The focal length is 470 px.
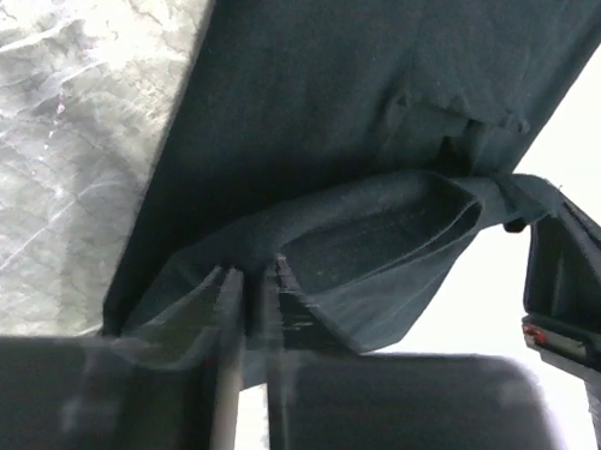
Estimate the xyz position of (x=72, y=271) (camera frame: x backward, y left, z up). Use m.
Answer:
(-0.177, 0.088, -0.018)

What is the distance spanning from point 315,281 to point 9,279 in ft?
0.379

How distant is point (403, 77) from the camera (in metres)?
0.209

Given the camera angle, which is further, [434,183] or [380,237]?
[434,183]

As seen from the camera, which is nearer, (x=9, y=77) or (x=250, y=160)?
(x=9, y=77)

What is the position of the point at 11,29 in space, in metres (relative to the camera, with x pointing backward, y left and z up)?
(-0.117, 0.076, 0.052)

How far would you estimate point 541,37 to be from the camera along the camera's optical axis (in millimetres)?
272

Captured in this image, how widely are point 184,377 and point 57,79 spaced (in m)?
0.121

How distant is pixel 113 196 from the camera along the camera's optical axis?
16.8 centimetres

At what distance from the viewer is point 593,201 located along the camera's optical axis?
597 mm

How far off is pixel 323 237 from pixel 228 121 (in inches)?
2.55

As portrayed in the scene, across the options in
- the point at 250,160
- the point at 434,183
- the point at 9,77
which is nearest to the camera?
the point at 9,77

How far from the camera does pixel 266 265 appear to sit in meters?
0.128

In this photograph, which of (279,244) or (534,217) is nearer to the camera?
(279,244)

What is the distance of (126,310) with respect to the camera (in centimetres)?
20.5

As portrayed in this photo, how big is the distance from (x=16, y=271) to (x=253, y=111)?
0.340 feet

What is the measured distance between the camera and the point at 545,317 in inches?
11.93

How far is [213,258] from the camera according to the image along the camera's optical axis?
143mm

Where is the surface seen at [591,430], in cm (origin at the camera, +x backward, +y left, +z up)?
(-30.4, -18.0, -12.7)

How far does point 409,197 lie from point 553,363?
147mm

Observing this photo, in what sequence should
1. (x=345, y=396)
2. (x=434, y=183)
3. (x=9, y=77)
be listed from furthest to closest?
(x=434, y=183) → (x=9, y=77) → (x=345, y=396)

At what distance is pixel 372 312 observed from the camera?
34.4cm

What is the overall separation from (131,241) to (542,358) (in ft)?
0.839
